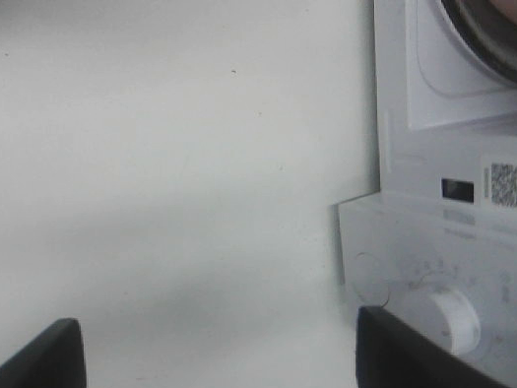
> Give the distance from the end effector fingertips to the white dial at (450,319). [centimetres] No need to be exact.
16
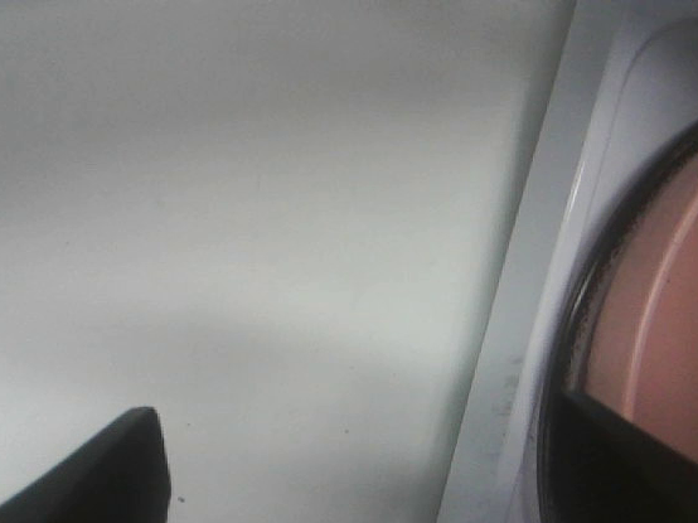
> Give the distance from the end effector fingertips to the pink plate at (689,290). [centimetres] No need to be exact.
14
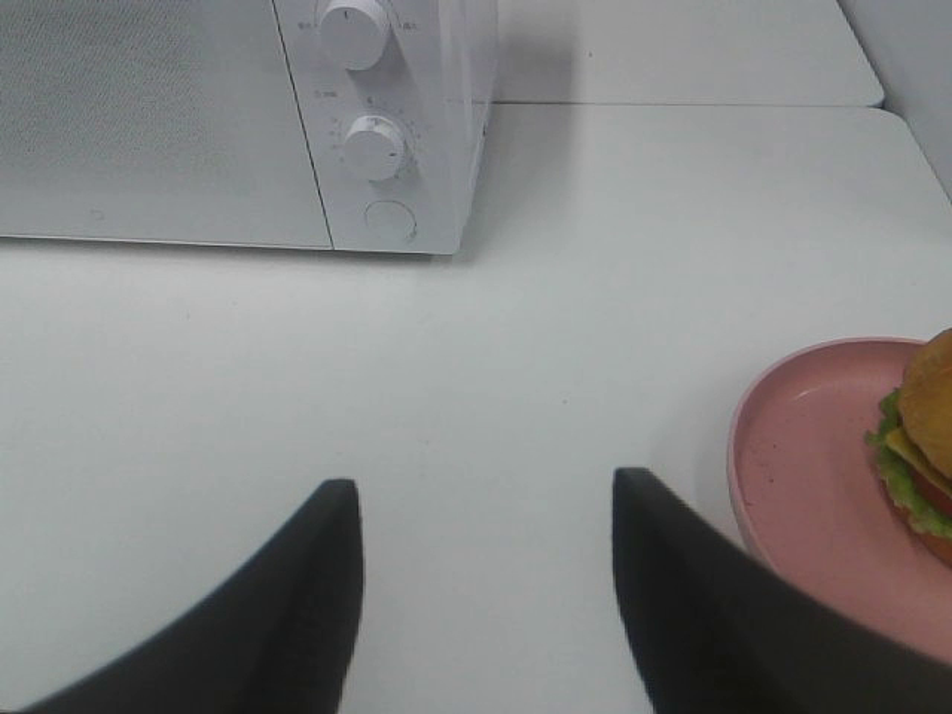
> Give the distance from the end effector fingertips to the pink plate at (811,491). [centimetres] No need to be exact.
34
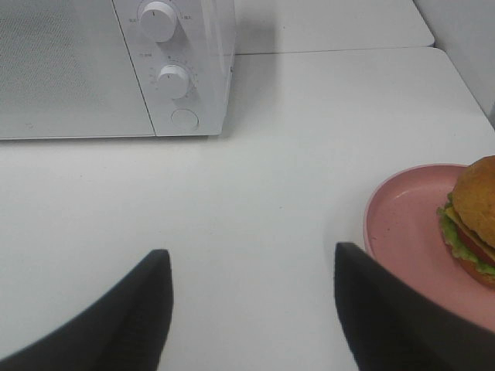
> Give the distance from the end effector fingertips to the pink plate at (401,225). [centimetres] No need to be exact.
34
